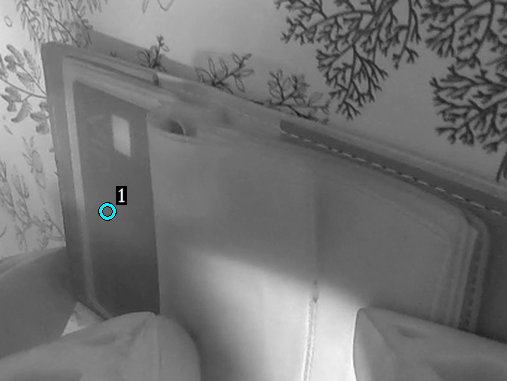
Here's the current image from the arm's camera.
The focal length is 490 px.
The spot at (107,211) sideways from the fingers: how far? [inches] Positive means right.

-1.9

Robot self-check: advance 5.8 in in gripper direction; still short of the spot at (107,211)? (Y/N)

N

